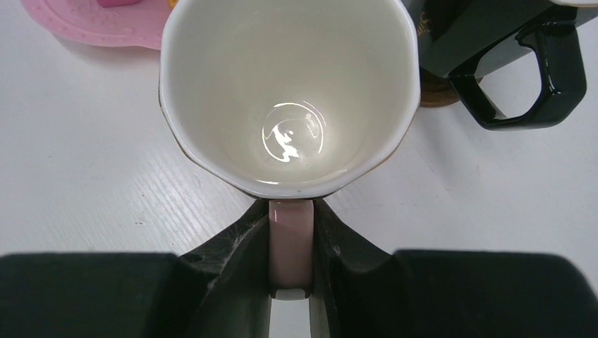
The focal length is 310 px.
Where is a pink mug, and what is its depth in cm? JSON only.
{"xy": [289, 91], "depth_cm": 13.4}
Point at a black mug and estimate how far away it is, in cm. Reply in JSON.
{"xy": [493, 42], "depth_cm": 13.6}
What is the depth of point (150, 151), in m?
0.212
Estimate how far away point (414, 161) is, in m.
0.214
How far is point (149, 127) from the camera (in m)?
0.213
